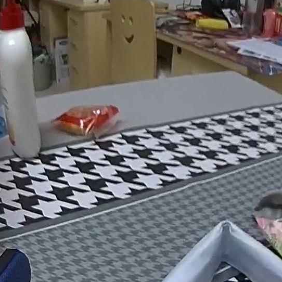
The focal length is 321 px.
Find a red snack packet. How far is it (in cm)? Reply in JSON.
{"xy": [88, 118], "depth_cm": 39.4}
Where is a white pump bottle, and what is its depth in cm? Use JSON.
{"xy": [17, 87], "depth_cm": 30.3}
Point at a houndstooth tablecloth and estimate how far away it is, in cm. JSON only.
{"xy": [137, 171], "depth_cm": 34.7}
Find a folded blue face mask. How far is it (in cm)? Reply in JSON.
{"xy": [210, 272], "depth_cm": 21.4}
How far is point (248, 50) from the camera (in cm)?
86.5
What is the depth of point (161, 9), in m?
1.853
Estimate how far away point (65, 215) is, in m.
0.280
